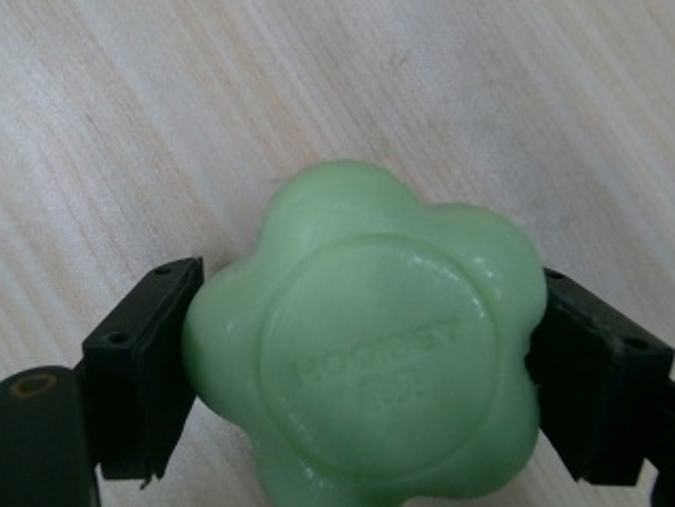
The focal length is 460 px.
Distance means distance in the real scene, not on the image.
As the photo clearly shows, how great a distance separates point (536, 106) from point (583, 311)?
5.8 cm

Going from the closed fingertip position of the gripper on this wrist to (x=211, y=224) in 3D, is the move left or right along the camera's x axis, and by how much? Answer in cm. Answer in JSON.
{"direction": "left", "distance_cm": 3.0}

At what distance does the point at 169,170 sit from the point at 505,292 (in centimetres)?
7.7

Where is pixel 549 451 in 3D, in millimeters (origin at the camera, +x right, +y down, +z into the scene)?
(49, 46, 109)

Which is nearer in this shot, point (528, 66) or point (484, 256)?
point (484, 256)

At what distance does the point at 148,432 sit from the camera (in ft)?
0.215

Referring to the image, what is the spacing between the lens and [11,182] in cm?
10.1

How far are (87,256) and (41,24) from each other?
55 mm

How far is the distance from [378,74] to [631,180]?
0.066 metres

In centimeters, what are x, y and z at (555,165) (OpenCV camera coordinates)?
(5.2, -2.1, 11.3)

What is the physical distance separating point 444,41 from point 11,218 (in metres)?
0.109

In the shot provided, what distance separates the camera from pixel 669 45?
11.4 centimetres

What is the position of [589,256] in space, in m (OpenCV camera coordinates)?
(0.060, 0.001, 0.115)

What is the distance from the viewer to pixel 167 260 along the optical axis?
10.5 cm

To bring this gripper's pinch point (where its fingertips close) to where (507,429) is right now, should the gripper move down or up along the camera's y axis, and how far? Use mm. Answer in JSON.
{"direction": "down", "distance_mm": 20}

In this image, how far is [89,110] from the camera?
102 millimetres

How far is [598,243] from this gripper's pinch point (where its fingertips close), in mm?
62

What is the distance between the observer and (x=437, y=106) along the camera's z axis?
0.109 meters

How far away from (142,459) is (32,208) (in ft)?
0.226

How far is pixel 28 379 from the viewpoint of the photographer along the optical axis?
61 mm

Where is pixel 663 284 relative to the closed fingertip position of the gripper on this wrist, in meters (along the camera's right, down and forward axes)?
(0.078, 0.001, 0.004)

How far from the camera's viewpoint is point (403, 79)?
0.108 m

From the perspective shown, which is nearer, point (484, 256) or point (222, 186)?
point (484, 256)

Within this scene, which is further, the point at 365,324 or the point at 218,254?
the point at 218,254

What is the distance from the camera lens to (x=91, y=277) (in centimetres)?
10.4
